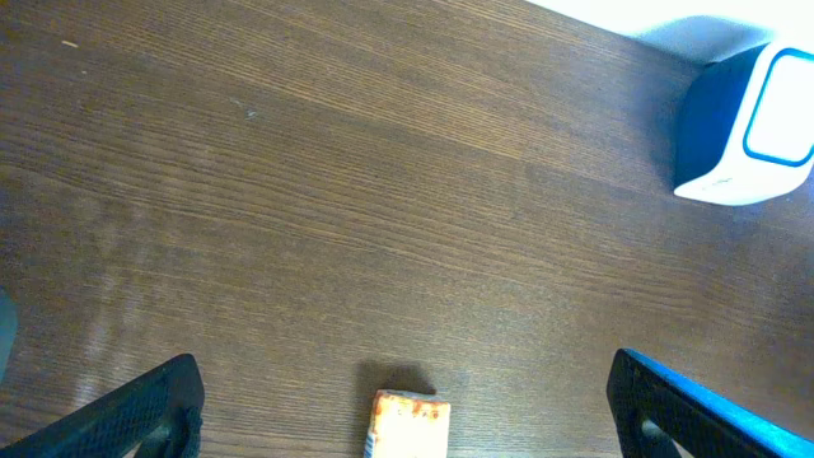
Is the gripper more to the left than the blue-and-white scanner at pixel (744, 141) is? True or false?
True.
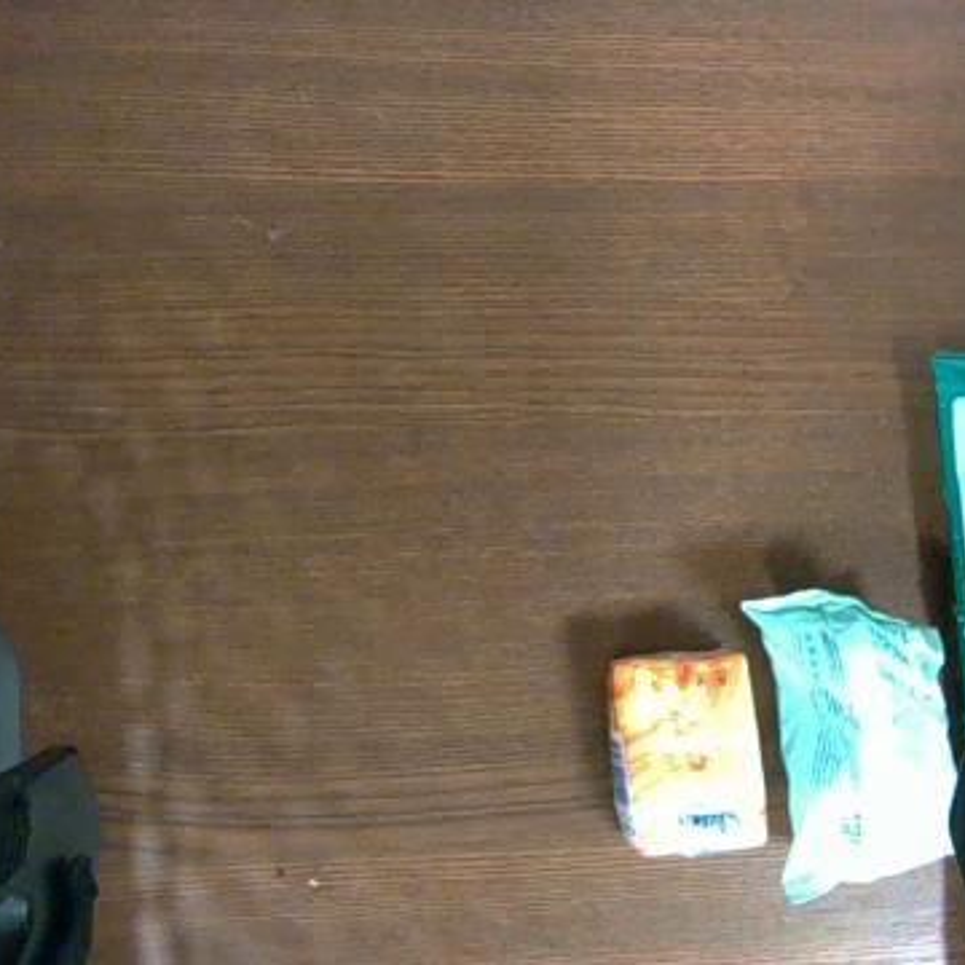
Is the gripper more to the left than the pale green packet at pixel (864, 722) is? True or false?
True.
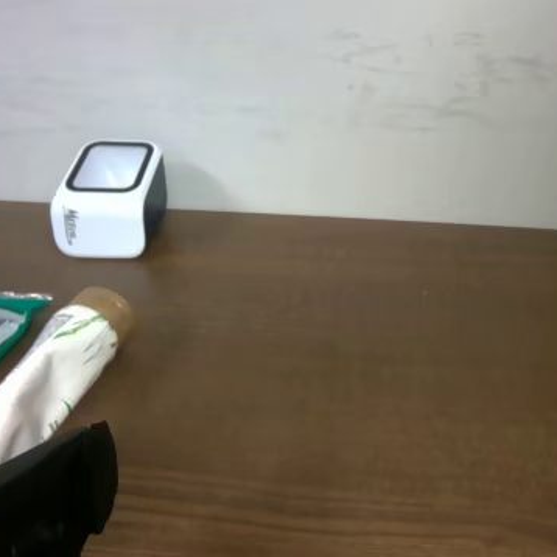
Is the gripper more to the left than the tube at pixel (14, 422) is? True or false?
False.
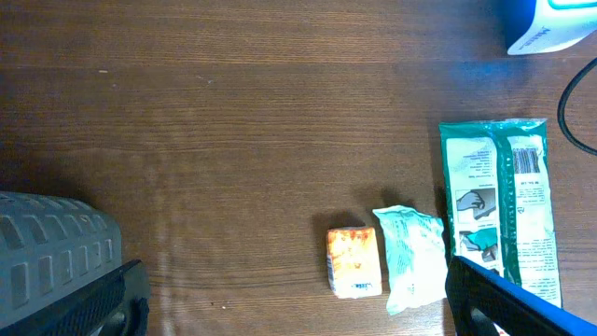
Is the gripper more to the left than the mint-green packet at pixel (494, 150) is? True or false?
True.
